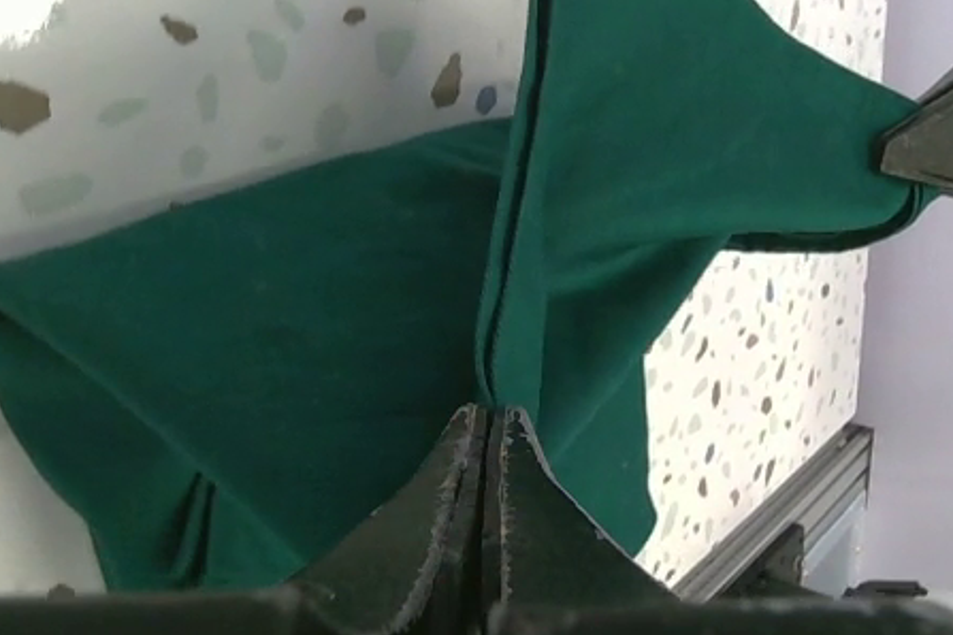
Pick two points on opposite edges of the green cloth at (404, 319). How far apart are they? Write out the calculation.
Actual span ≈ 27.2 cm
Edge pixels: (103, 563), (773, 23)
Apparent span = sqrt((773 - 103)^2 + (563 - 23)^2) = 861 px
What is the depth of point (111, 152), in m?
0.257
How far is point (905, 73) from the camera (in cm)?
79.9
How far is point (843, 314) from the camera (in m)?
0.804
